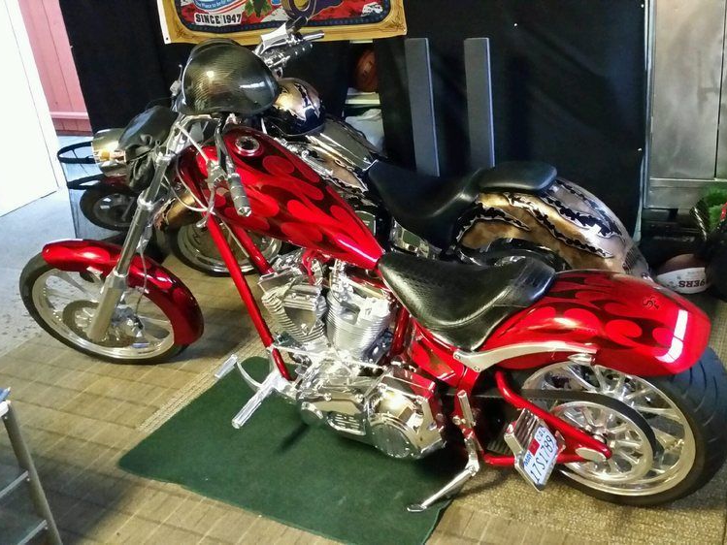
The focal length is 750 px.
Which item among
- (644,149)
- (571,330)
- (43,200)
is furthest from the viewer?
(43,200)

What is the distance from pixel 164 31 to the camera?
3.20m

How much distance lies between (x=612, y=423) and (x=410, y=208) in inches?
34.0

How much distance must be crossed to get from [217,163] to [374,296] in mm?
479

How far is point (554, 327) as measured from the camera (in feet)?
4.87

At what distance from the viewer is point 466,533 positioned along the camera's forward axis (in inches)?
68.3

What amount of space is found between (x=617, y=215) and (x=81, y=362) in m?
2.02

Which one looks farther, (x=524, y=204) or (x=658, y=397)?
(x=524, y=204)

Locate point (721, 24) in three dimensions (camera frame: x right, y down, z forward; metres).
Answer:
(1.24, -0.86, 2.54)

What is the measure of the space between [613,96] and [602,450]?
4.71ft

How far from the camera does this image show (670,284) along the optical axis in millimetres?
2568

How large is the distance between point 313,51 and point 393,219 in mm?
1074

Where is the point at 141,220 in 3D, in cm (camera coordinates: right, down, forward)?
(-58, -14, 200)

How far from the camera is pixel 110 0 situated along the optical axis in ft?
11.0

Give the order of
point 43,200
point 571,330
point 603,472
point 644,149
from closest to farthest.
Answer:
1. point 571,330
2. point 603,472
3. point 644,149
4. point 43,200

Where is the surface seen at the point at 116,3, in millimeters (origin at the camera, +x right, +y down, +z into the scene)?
(-1086, -1189, 3360)

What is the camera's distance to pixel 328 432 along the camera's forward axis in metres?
2.13

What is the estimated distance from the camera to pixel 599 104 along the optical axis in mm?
2613

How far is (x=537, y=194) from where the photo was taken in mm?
2072

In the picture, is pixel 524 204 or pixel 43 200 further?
pixel 43 200

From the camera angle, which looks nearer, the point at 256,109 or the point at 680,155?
the point at 256,109

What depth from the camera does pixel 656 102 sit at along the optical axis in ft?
9.04

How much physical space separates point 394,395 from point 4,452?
1.02 metres
